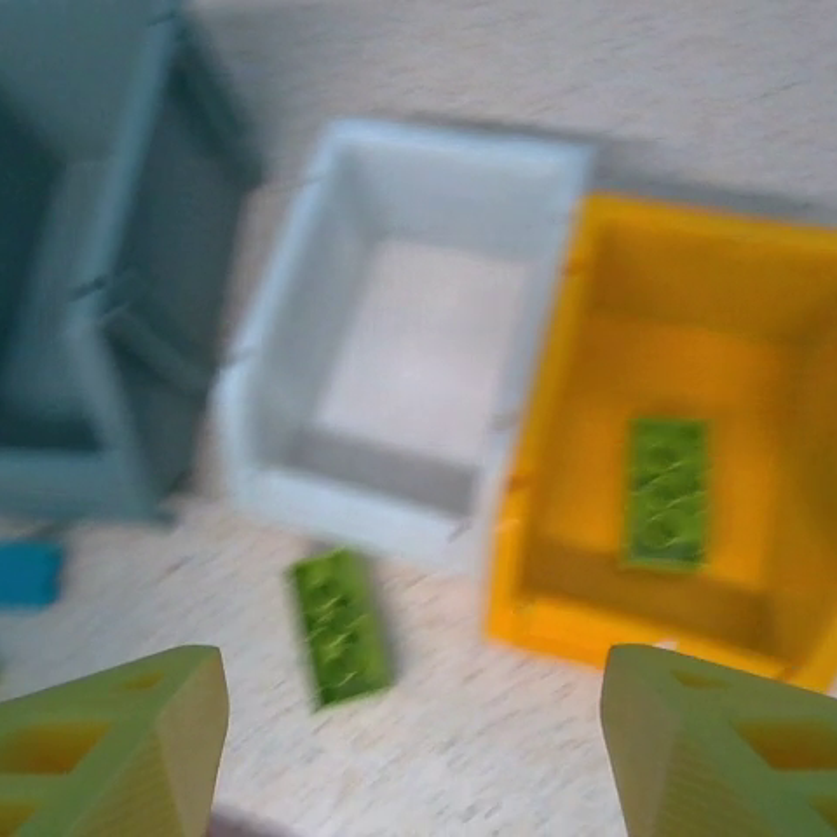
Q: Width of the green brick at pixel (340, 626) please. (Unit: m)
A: 0.033 m
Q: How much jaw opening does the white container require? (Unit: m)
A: 0.119 m
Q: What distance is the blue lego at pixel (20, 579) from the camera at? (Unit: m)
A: 0.328 m
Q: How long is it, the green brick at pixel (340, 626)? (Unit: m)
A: 0.061 m
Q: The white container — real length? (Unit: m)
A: 0.186 m
